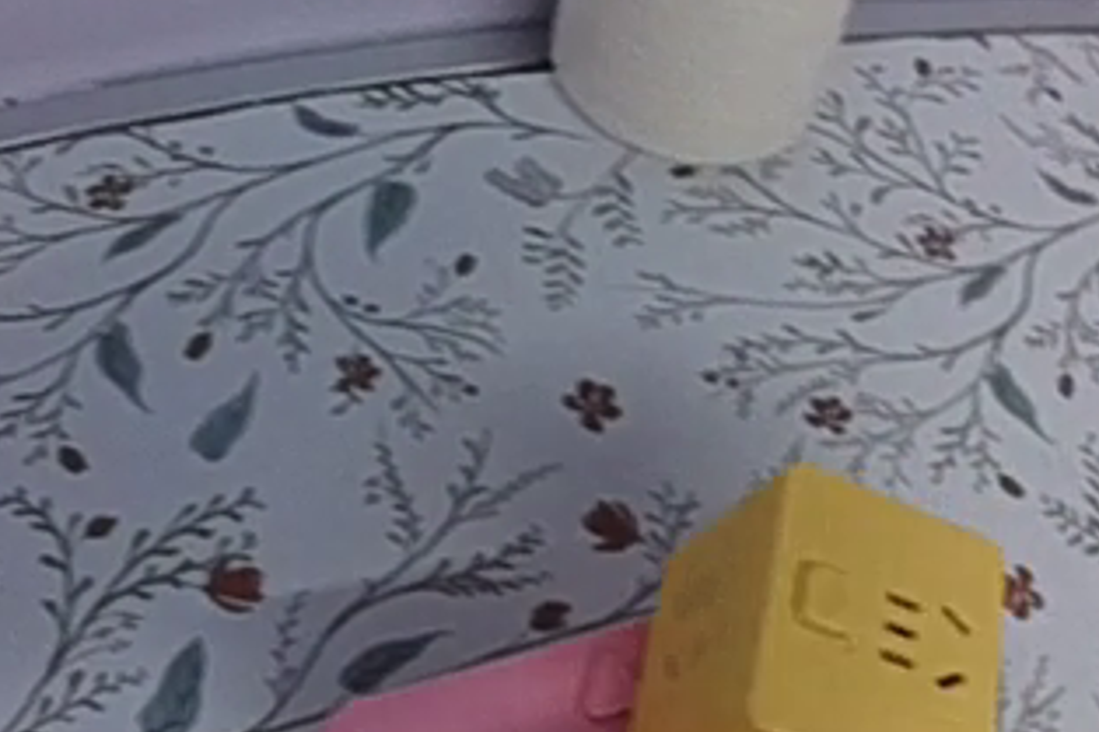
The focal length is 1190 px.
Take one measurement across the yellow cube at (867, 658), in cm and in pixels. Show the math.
Actual size ≈ 7.7 cm
Endpoints: (660, 614), (999, 687)
Size in pixels = √((999 − 660)² + (687 − 614)²) = 347 px
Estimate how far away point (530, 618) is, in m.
0.319
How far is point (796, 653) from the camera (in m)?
0.222
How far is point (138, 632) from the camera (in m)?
0.301
